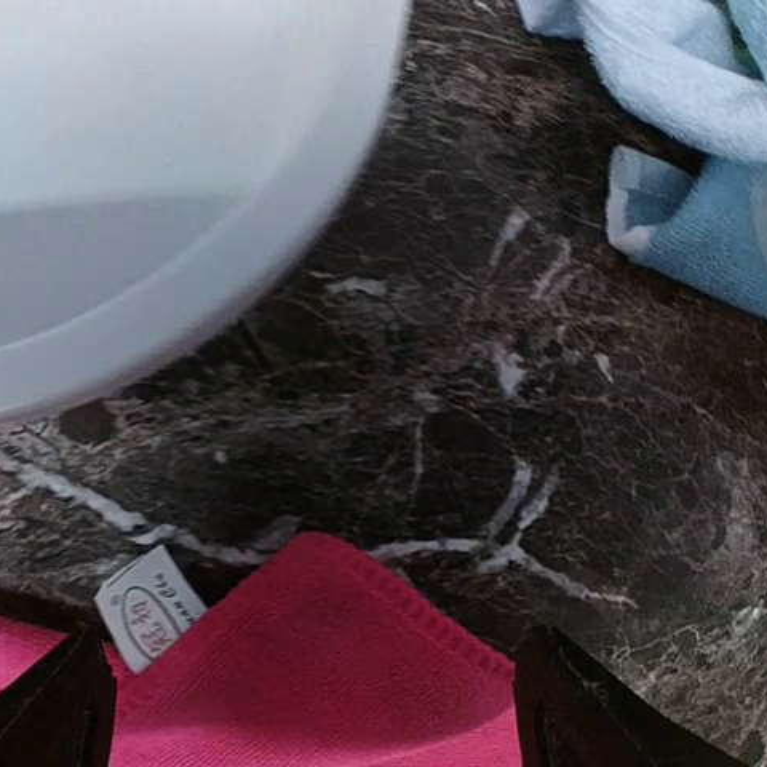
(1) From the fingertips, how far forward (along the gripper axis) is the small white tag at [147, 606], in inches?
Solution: 1.0 in
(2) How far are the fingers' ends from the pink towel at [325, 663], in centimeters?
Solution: 2.0 cm
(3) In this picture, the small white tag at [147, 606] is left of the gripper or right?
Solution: left
